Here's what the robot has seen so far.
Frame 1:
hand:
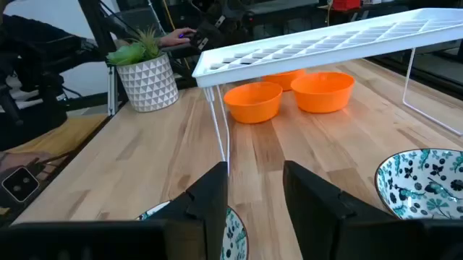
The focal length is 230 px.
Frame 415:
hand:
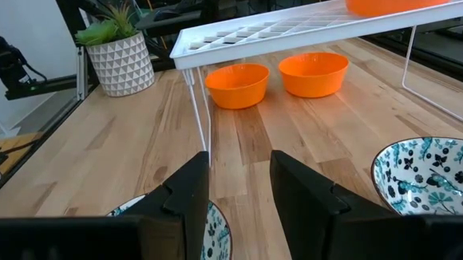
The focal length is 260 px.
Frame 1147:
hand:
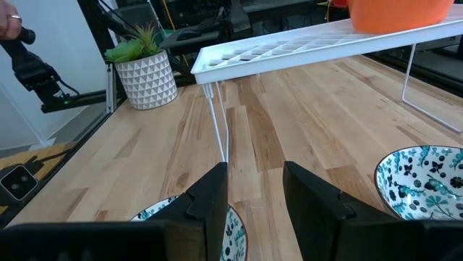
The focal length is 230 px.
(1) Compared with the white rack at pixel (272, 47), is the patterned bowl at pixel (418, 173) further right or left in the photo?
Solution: Right
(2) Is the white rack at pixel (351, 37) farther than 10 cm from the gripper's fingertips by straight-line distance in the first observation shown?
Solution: Yes
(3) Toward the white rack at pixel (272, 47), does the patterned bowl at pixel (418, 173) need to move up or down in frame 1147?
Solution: Up
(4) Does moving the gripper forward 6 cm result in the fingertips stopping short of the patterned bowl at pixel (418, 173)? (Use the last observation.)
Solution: Yes
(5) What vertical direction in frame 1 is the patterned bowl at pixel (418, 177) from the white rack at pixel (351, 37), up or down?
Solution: Down
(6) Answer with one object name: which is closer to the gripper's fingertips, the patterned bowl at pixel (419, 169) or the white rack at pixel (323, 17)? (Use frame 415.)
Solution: The patterned bowl
